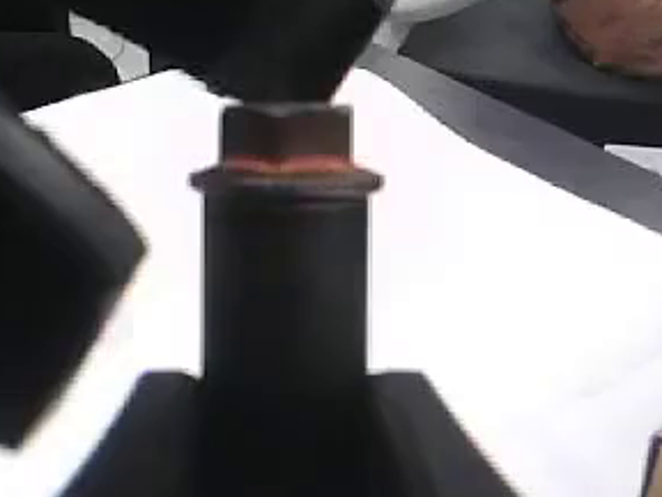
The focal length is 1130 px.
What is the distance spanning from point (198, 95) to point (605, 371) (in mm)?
357

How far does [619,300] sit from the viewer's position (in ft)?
1.955

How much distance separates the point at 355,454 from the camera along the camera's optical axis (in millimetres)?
117

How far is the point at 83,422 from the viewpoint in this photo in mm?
497

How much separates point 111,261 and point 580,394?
1.558ft

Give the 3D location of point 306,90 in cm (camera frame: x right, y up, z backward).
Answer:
(-0.3, 2.1, -14.7)

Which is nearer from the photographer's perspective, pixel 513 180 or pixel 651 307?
pixel 651 307

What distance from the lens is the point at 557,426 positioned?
512 mm

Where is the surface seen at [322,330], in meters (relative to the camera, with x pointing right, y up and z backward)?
(-0.001, -0.008, -0.114)

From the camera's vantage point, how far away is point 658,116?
1.537 m

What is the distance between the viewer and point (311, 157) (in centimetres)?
11.5

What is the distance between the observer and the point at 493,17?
1735 millimetres

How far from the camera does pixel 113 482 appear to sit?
0.093m

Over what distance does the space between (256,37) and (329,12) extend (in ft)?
0.036

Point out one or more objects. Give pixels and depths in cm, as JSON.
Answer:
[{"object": "dark sleeve", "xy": [286, 307], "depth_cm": 11.3}, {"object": "bolt", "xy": [286, 132], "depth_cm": 11.4}]

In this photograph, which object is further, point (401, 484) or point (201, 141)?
point (201, 141)

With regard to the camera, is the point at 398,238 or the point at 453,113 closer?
the point at 398,238

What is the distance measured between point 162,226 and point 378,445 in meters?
0.535
